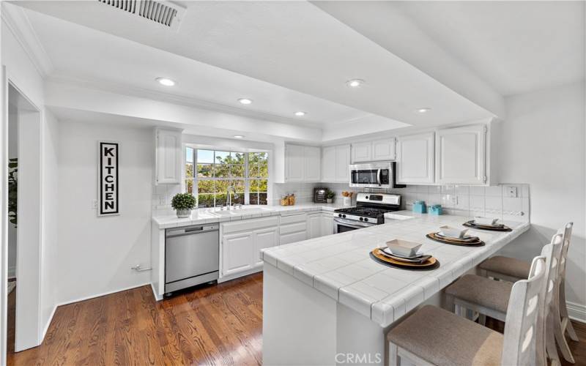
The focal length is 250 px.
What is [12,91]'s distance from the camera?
1.66 meters

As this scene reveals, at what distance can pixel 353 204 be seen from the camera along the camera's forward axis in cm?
445

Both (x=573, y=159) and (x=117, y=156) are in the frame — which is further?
(x=117, y=156)

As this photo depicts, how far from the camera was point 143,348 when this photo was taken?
6.61 feet

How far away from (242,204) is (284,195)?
31.1 inches

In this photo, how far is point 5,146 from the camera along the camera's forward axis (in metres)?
1.39

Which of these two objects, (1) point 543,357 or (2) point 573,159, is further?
(2) point 573,159

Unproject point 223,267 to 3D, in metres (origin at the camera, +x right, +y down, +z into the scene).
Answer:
(-0.87, 1.07, 3.20)

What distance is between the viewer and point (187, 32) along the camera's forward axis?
1.15m

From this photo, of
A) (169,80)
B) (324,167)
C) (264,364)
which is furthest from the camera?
(324,167)

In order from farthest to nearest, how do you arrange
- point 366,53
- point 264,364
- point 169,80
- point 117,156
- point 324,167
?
point 324,167, point 117,156, point 169,80, point 264,364, point 366,53

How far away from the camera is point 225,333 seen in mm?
2215

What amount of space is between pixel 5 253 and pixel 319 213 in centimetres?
353

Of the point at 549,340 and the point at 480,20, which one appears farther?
the point at 549,340

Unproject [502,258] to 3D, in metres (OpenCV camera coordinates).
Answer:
(1.92, 0.69, 2.32)

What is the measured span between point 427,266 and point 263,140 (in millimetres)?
3186

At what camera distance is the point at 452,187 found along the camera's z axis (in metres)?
3.24

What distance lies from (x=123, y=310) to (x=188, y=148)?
6.89ft

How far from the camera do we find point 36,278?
201 cm

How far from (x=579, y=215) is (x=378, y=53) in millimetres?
2646

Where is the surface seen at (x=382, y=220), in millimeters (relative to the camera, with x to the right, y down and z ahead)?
(1206, 507, 3406)

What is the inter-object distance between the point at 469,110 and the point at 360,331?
2.17 meters

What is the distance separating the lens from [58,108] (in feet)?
7.31
